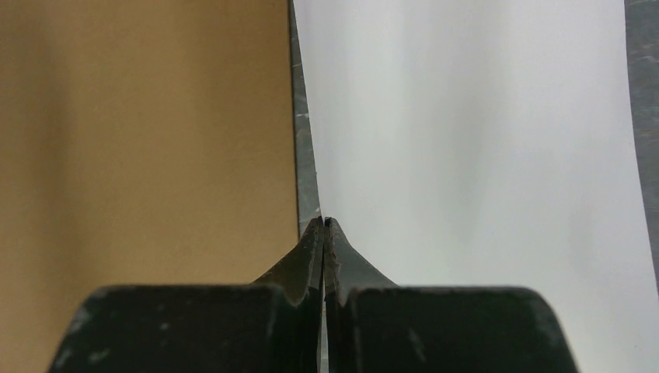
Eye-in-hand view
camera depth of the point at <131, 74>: 10.4 in
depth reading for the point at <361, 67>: 9.9 in
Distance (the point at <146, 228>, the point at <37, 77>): 5.8 in
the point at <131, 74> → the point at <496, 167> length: 11.6 in
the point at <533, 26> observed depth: 9.8 in
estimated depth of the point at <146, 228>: 10.8 in
